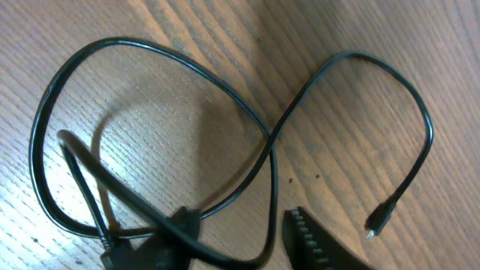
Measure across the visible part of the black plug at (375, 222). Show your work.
Real span ~ 3.5 cm
Edge pixels: (367, 235), (390, 201)
Span in the image = sqrt((390 - 367)**2 + (235 - 201)**2) = 41 px
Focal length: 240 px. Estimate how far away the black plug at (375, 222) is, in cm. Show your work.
Depth = focal length * real span / span in the image = 240 * 3.5 / 41 = 20.5 cm
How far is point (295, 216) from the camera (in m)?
0.09
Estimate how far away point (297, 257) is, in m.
0.09
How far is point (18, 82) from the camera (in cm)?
13.0
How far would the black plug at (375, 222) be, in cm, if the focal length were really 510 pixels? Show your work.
Depth = focal length * real span / span in the image = 510 * 3.5 / 41 = 43.5 cm
